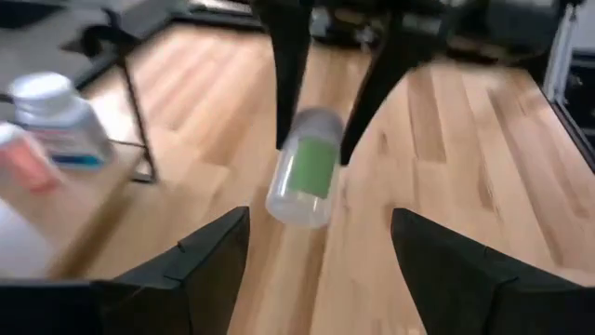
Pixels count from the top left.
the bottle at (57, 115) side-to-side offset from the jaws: left 22 centimeters
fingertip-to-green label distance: 5 centimeters
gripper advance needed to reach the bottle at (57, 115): 16 centimeters
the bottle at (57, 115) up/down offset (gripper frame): up 1 centimeter
